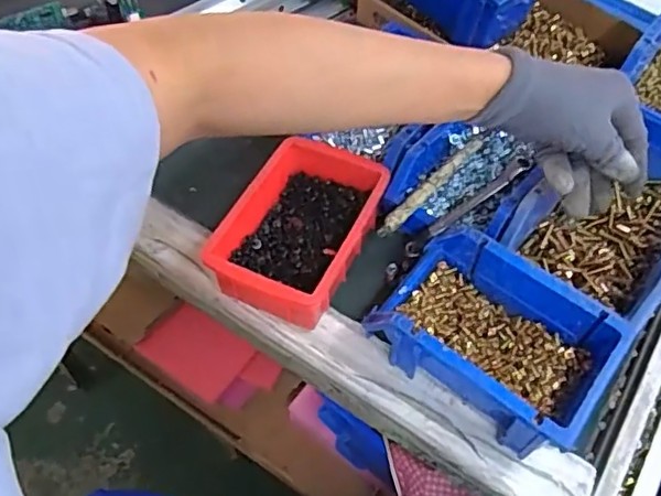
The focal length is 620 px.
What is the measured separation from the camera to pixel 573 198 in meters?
0.446

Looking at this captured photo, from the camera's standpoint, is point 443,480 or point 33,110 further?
point 443,480

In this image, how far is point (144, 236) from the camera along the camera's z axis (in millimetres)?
526

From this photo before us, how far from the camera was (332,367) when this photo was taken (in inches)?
18.36

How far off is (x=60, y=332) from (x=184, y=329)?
0.650m

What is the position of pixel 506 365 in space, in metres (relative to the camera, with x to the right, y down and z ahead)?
(0.128, 0.085, 0.443)

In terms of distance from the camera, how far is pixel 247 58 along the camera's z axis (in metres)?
0.332

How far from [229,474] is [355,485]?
48.1 centimetres

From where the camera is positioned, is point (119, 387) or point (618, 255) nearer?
point (618, 255)

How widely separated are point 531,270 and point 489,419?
114mm

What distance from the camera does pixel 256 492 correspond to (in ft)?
3.818

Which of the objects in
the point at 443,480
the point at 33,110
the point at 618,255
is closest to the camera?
the point at 33,110

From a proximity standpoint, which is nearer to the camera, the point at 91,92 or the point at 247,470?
the point at 91,92

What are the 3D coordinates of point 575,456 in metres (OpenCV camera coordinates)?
(0.175, 0.149, 0.432)

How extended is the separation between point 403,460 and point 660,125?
37.9 cm

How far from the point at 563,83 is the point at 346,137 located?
216 millimetres

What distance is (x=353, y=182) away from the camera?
53.5 cm

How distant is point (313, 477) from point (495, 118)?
551 mm

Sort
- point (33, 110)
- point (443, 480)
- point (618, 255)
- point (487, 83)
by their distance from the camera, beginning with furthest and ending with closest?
point (443, 480) > point (618, 255) > point (487, 83) > point (33, 110)

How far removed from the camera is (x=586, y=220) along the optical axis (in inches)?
20.87

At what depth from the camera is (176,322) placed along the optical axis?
2.888 ft

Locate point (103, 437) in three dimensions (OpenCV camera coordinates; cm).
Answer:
(-42.8, 35.7, 120.1)

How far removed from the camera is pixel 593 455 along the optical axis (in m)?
0.440
